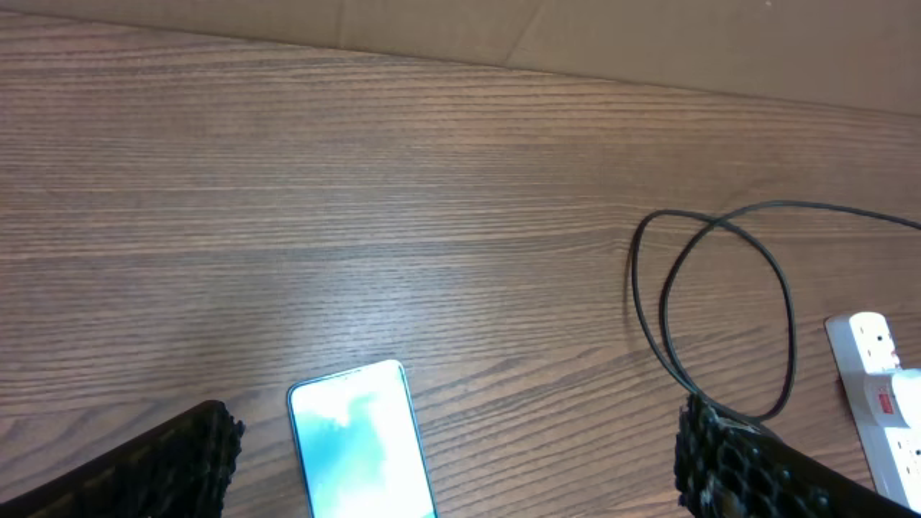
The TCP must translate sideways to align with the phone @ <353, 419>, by 6.9cm to the left.
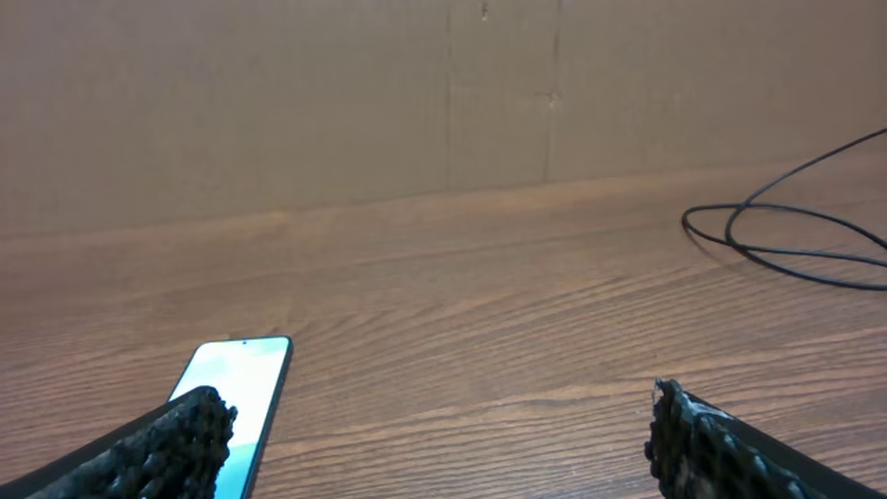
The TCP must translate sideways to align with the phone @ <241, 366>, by 15.3cm to the left.
